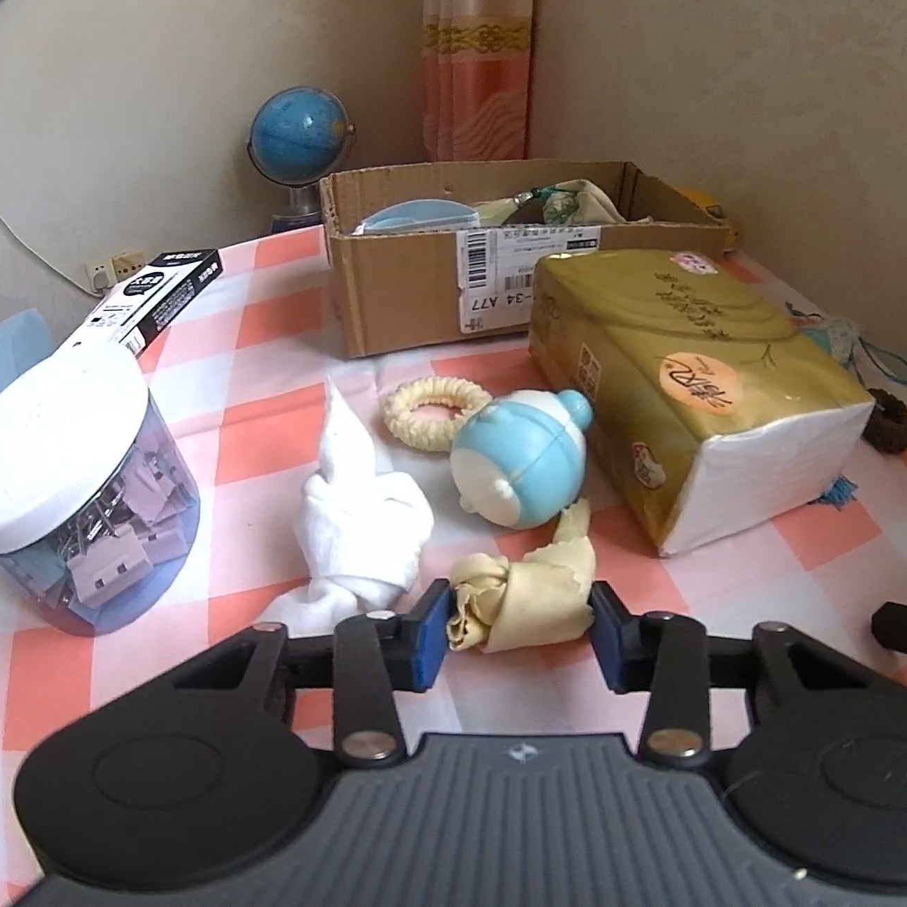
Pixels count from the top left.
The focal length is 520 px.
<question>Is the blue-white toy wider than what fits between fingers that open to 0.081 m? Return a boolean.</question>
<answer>false</answer>
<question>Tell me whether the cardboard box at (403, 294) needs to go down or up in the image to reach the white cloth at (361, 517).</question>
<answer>down</answer>
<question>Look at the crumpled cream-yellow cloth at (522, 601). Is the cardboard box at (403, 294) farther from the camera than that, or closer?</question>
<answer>farther</answer>
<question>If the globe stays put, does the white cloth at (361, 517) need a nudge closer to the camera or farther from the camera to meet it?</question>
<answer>farther</answer>
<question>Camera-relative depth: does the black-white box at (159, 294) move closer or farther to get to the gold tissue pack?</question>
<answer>closer</answer>
